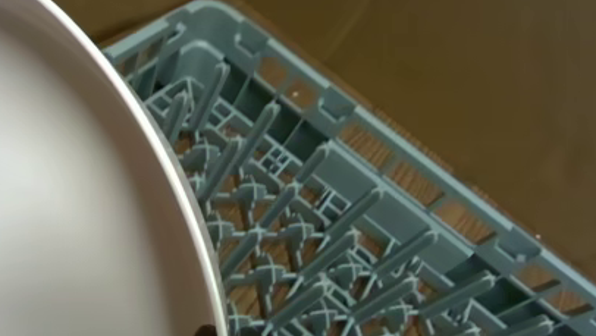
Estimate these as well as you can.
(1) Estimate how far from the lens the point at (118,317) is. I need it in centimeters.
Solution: 10.6 cm
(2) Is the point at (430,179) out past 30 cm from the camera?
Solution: yes
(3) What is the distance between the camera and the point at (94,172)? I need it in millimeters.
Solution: 105 mm
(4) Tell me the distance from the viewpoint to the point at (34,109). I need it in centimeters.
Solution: 10.5 cm
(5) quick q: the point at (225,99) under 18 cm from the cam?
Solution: no
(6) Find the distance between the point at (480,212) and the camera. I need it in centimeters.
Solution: 41.1 cm
